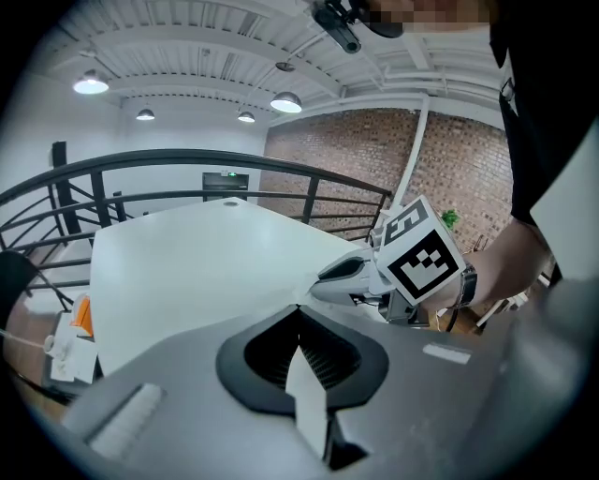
Query: closer one? point (280, 289) / point (332, 150)
Result: Point (280, 289)
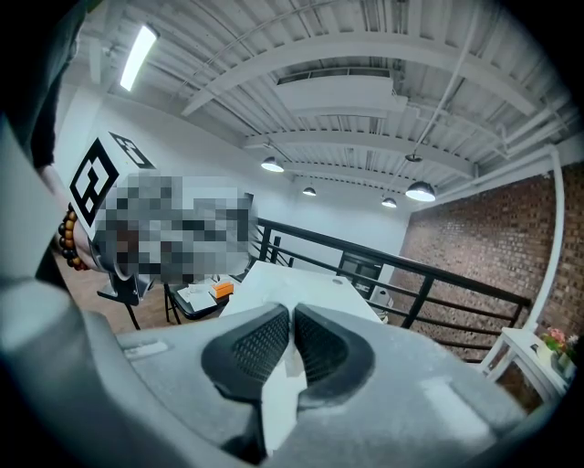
Query: closer one? point (380, 218) / point (280, 140)
Result: Point (280, 140)
